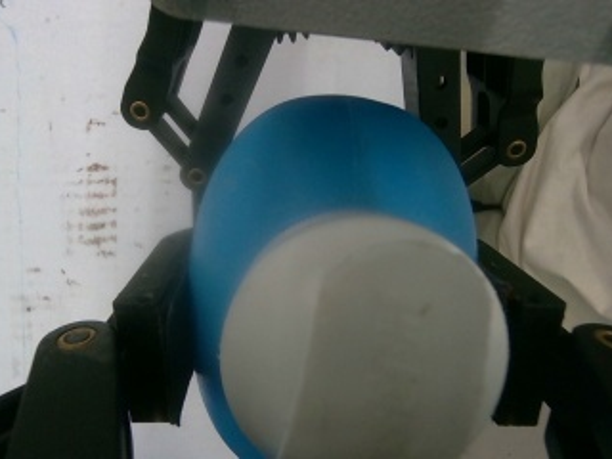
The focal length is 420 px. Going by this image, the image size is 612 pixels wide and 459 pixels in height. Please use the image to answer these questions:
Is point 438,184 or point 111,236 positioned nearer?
point 438,184

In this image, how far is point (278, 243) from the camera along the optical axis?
0.197 feet

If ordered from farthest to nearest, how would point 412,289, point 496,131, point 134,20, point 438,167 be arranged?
point 134,20, point 496,131, point 438,167, point 412,289

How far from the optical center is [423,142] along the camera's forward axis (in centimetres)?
7.6

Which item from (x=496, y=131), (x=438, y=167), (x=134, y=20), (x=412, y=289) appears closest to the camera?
(x=412, y=289)

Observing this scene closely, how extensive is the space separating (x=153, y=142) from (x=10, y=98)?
0.119 metres

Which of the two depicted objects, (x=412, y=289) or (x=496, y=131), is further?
(x=496, y=131)

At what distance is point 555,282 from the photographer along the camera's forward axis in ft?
1.267

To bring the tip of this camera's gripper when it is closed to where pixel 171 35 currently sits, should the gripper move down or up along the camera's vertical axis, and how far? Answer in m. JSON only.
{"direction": "up", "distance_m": 0.046}

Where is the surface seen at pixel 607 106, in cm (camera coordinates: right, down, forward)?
(27.0, -11.1, 39.1)

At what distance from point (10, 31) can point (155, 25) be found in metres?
0.319

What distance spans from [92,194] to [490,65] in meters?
0.295

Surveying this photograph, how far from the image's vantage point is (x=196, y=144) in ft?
0.309

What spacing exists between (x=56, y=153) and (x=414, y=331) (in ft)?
1.106

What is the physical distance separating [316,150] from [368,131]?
0.010m

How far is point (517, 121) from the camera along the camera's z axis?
0.113 meters

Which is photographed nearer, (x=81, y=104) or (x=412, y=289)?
(x=412, y=289)

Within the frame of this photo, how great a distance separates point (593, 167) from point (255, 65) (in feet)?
1.325

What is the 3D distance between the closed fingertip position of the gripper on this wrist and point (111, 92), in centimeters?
27.2

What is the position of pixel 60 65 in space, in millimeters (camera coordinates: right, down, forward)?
(-190, -127, 305)

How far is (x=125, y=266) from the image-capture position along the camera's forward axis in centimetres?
31.6

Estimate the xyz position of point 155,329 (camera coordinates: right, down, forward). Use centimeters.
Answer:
(-2.5, 1.7, 6.8)

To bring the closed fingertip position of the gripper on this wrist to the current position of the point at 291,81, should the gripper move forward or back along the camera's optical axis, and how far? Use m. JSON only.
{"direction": "forward", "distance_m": 0.202}

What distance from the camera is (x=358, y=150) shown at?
69 millimetres

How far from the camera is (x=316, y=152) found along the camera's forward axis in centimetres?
6.9

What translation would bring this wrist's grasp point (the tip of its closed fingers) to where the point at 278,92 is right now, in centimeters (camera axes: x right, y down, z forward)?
(-2.4, -11.1, 20.2)

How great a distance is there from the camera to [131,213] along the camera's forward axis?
31.4cm
